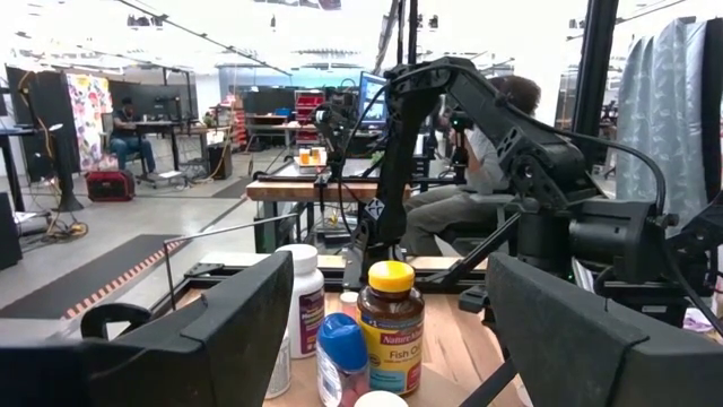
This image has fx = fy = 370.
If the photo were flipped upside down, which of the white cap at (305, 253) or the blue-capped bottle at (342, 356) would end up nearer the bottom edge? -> The white cap.
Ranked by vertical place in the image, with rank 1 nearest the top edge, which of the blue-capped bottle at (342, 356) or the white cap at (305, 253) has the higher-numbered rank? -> The blue-capped bottle.
